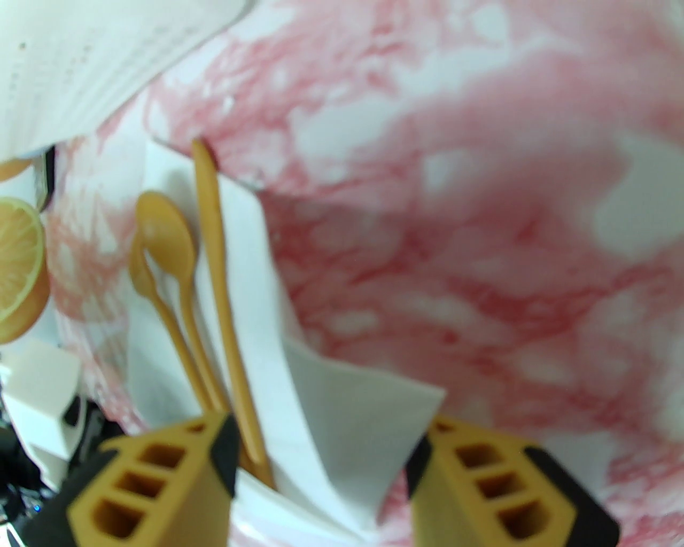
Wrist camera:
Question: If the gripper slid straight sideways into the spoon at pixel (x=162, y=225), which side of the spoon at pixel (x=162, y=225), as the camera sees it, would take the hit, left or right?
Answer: right

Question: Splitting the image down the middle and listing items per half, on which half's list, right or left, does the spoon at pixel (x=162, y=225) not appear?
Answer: right

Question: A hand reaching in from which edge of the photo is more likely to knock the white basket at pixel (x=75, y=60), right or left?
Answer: left

